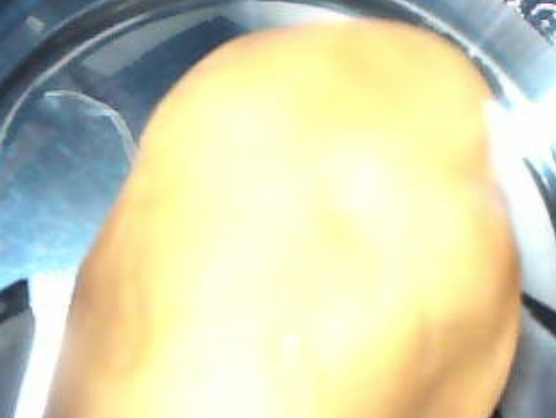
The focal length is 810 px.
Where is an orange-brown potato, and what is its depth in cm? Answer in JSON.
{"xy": [294, 272], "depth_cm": 9.4}
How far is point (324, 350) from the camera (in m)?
0.091
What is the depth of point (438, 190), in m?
0.102
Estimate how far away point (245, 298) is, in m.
0.093
